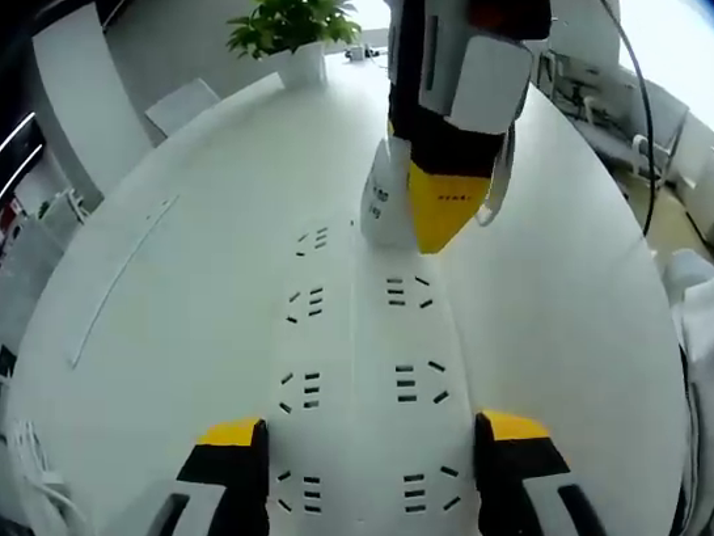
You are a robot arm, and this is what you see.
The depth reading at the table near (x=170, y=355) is 17 centimetres.
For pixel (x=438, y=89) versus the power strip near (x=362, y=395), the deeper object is the power strip near (x=362, y=395).
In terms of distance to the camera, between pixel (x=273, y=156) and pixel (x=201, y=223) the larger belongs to pixel (x=273, y=156).
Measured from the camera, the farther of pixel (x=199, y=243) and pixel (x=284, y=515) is pixel (x=199, y=243).
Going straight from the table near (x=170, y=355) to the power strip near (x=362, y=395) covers 16 centimetres.
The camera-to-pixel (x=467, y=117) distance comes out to 7 centimetres.
